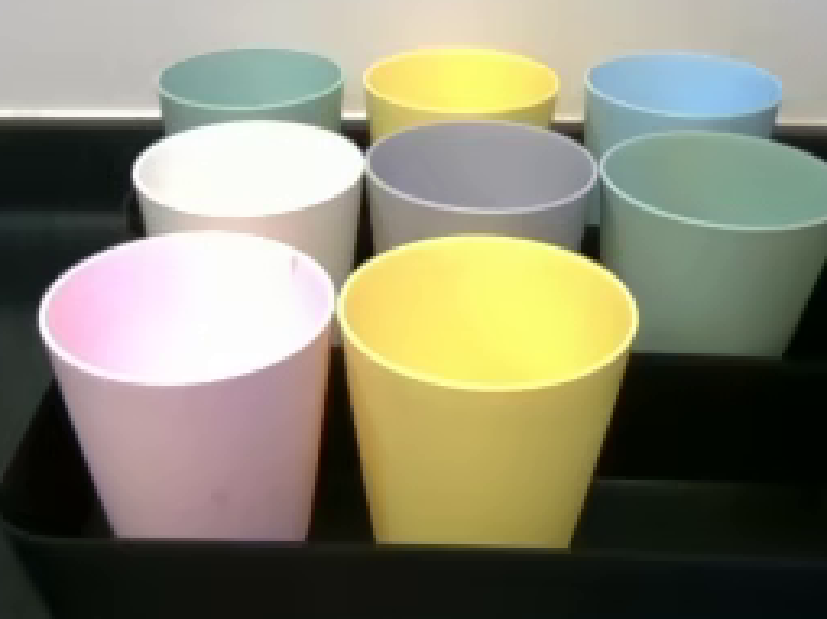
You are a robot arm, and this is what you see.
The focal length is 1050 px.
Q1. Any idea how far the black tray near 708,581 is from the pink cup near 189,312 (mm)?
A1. 158 mm

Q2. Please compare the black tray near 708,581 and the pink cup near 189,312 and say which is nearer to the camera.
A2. The black tray

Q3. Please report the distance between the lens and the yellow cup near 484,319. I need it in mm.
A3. 308 mm

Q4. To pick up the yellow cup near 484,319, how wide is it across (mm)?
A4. 65 mm

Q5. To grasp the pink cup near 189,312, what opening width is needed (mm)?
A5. 65 mm

